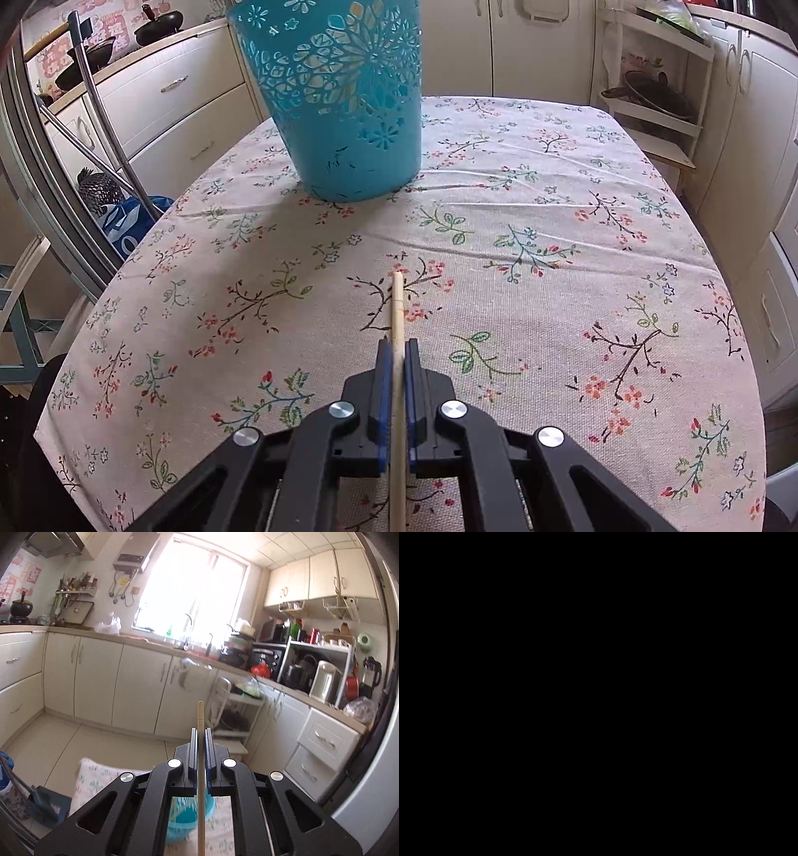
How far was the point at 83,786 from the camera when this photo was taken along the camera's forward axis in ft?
0.853

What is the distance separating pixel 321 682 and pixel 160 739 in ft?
4.647

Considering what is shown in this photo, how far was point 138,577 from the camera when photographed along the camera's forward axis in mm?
1205

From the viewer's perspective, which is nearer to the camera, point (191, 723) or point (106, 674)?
point (106, 674)

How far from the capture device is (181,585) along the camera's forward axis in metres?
1.422

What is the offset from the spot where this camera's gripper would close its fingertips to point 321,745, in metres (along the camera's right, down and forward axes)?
(0.640, 0.231, 0.443)

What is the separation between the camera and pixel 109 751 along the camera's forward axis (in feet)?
3.107

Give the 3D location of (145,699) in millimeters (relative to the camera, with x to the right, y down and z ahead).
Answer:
(-409, 42, 1132)

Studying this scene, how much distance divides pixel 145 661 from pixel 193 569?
53.25 inches

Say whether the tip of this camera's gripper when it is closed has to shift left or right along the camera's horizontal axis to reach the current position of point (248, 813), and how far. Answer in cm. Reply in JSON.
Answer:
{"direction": "right", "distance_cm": 1.9}

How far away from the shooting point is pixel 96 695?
1012 mm

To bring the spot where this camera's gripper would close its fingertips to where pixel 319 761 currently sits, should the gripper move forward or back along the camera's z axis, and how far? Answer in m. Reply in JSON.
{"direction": "forward", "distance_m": 0.466}

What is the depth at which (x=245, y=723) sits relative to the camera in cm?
124.7

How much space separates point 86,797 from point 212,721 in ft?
3.409

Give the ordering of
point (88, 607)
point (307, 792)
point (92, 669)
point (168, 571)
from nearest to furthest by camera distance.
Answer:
point (307, 792)
point (92, 669)
point (88, 607)
point (168, 571)

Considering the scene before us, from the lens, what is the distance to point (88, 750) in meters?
0.844

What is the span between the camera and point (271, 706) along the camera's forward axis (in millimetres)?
1077

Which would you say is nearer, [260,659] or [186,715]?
[186,715]

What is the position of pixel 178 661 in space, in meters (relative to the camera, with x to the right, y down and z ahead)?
(-0.146, -0.236, 1.112)

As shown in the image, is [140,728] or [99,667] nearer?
[99,667]

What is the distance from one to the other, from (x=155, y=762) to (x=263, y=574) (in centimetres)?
251.7

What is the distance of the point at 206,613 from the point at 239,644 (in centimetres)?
57.2

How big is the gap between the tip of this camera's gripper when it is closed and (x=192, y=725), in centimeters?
120.6

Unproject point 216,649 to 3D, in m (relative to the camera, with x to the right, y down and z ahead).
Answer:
(0.212, -0.531, 1.746)

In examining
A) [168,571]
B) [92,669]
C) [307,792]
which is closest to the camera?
[307,792]

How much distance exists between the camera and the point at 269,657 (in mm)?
1406

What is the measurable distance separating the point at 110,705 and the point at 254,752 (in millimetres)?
1219
